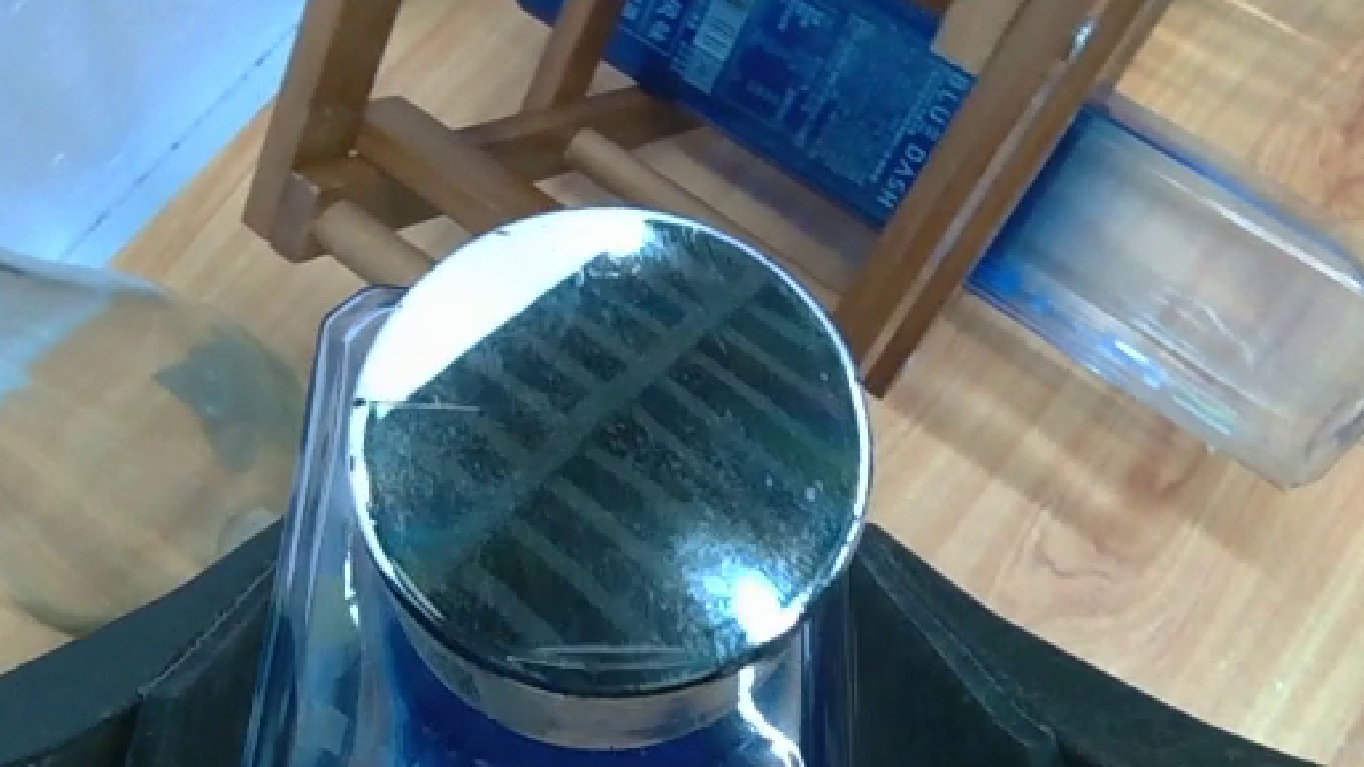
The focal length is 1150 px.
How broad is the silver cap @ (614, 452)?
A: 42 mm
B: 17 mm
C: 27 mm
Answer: A: 42 mm
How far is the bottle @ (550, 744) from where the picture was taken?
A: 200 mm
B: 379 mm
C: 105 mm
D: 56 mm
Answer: C: 105 mm
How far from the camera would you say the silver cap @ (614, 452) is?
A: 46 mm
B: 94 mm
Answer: B: 94 mm
